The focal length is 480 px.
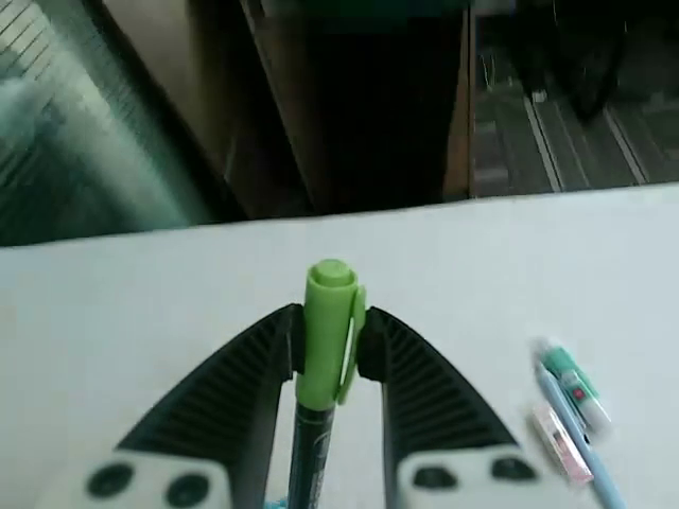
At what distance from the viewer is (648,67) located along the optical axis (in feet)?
5.760

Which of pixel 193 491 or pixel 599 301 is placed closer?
pixel 193 491

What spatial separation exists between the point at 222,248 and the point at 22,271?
26.9 cm

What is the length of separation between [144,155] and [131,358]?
830 millimetres

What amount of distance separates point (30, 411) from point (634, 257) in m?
0.619

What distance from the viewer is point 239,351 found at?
11.2cm

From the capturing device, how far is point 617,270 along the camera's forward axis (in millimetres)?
456

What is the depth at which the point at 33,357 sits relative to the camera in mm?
525

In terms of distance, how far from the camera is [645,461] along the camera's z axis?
357 mm

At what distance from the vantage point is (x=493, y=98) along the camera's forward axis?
1831 mm

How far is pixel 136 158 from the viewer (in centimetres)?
117.3

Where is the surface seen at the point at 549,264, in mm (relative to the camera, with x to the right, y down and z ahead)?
(197, 9, 474)

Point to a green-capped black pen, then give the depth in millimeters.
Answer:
[323,339], 136 millimeters

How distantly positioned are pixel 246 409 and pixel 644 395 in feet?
1.307

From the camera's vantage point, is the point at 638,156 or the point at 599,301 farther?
the point at 638,156

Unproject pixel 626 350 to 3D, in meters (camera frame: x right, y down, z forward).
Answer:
(0.236, 0.081, 0.409)

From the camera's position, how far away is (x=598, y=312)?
1.427 ft

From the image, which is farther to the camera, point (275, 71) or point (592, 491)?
point (275, 71)
